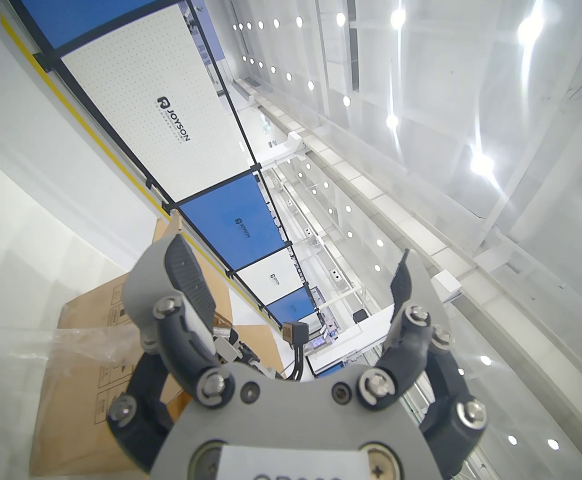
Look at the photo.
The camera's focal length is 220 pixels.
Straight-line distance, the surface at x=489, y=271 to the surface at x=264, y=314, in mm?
4688 mm
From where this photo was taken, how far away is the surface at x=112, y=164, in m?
1.772 m
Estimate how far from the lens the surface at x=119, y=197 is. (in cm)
169.7 cm
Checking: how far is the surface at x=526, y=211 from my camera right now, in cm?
342.7 cm
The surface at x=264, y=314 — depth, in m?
4.626 m
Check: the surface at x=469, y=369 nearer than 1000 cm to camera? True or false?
true
